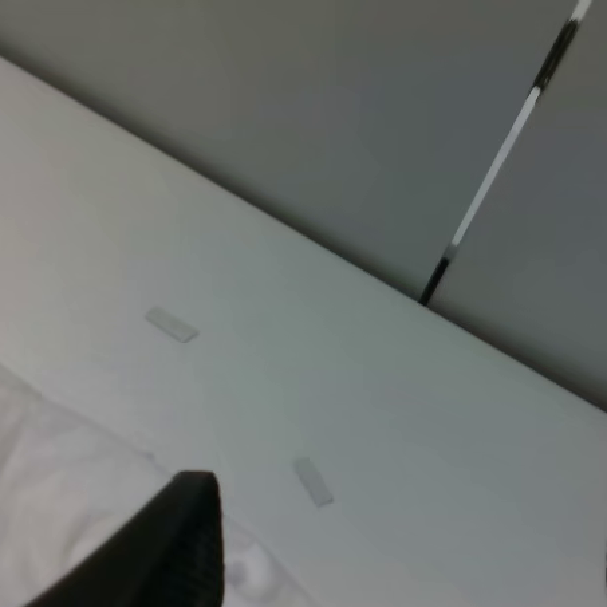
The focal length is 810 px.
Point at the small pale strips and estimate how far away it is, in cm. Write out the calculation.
Pixel: (170, 323)
Edges: (148, 311), (193, 338)
Size in pixels = √((193 − 148)² + (338 − 311)²) = 52 px
Real size ≈ 3.2 cm
Depth = focal length × real size / size in pixels = 810 × 3.2 / 52 = 49.8 cm
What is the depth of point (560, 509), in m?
0.518
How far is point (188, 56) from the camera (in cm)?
53.3
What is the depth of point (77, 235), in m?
0.526
